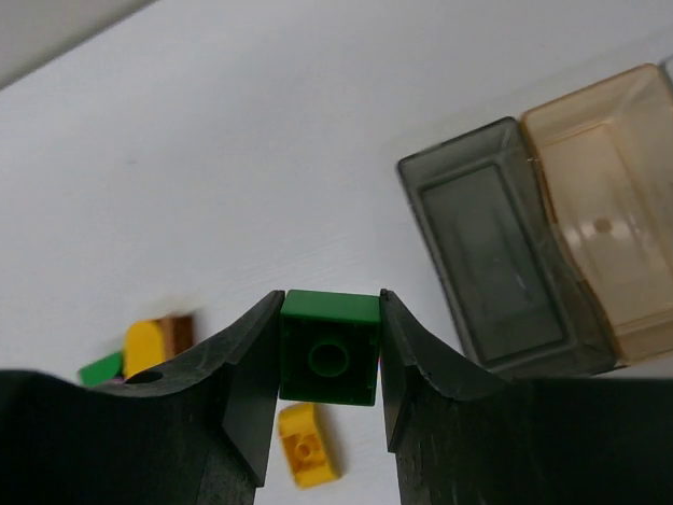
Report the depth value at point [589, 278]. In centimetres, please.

29.6 cm

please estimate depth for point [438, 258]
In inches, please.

12.8 in

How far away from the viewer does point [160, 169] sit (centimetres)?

40.0 cm

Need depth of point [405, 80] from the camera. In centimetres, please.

34.4 cm

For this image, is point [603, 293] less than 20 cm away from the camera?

No

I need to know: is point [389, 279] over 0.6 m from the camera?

No

